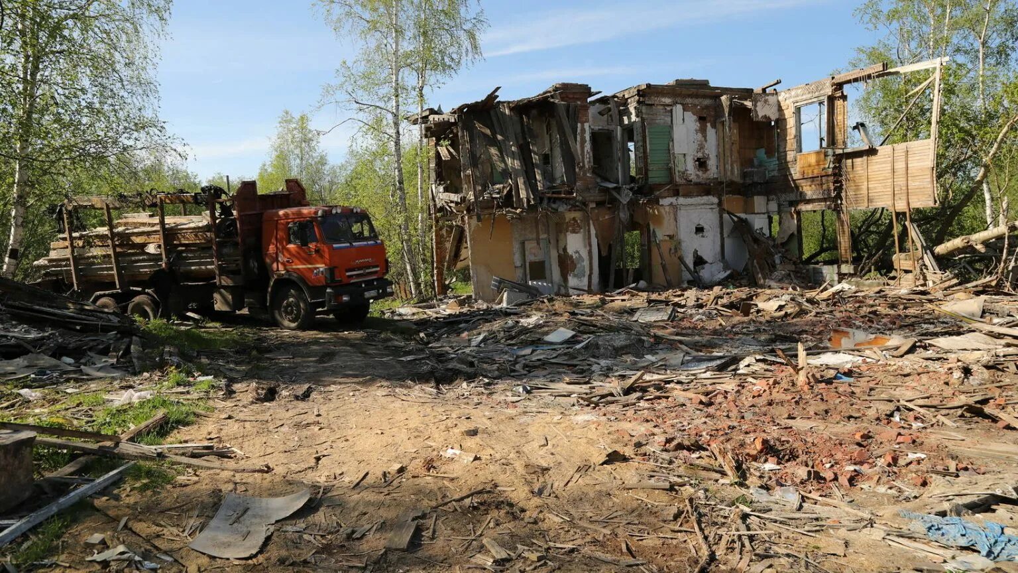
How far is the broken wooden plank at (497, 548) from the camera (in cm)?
460.9
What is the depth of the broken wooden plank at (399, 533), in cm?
480.1
